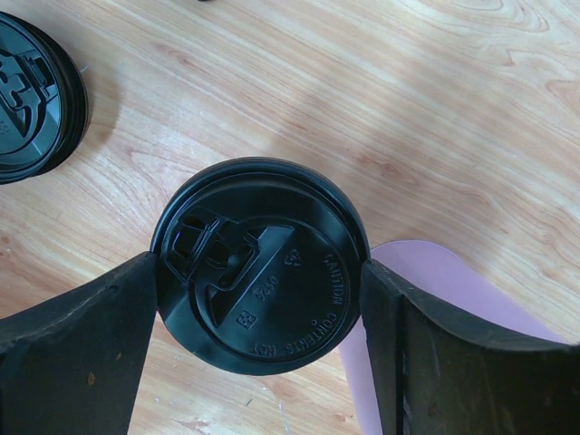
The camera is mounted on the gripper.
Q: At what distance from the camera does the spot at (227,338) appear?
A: 0.145 meters
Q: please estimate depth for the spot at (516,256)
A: 0.274 meters
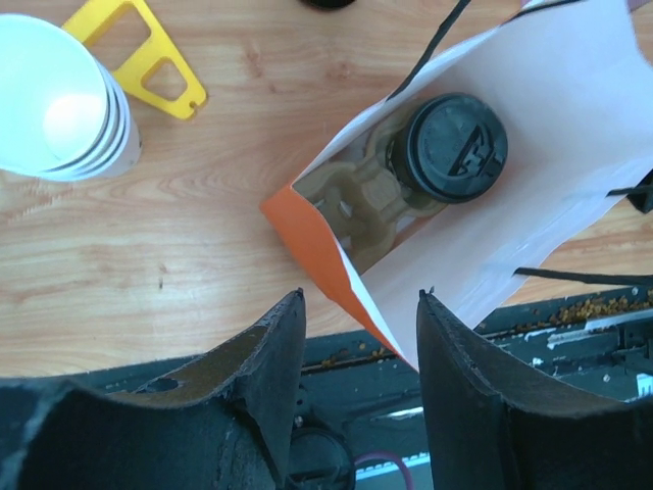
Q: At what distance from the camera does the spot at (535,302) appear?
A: 0.525 meters
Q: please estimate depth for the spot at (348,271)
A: 0.200 meters
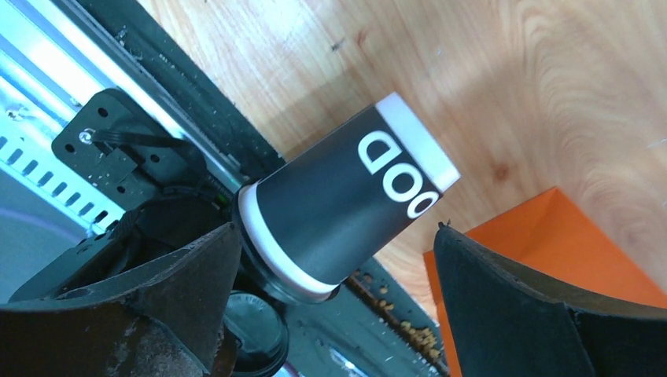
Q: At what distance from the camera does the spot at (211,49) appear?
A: 0.200 meters
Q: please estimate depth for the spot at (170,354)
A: 0.088 meters
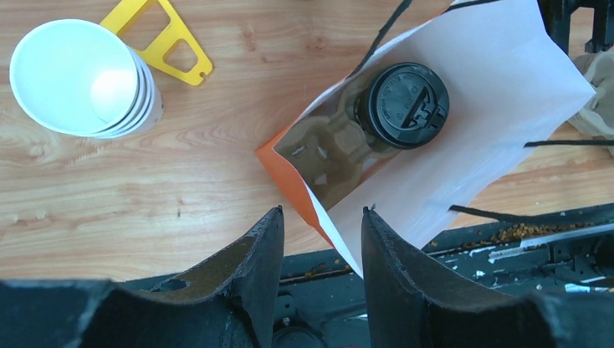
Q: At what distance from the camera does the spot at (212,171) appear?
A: 0.463 meters
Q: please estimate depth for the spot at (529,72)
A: 0.268 meters
